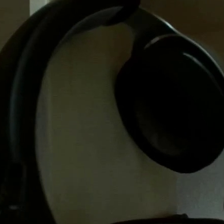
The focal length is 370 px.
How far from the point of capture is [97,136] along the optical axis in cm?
27.2

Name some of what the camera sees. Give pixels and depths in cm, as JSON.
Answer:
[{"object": "black over-ear headset", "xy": [15, 78], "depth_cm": 17.1}]

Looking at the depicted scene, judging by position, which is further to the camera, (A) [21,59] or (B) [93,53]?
(B) [93,53]

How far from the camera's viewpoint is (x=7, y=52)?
0.182m

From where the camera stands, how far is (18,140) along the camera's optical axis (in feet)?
0.544

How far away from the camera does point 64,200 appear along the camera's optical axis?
0.236m

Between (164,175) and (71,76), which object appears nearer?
(71,76)

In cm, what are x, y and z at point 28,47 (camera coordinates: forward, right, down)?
(17.8, -4.0, -3.1)

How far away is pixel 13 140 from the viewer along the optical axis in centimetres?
16.5

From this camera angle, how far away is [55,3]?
0.200 meters

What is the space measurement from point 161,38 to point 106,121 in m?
0.071

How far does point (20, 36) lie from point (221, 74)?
0.135 m

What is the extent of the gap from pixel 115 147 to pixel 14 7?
0.390 metres

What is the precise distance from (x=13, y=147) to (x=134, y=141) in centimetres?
16.5

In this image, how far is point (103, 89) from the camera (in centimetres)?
28.2

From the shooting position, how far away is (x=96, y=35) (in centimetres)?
27.4

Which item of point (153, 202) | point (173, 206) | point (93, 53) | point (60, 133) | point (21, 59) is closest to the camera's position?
point (21, 59)

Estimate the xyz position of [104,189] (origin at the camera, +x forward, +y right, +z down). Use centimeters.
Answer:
(27.8, -0.6, 5.9)
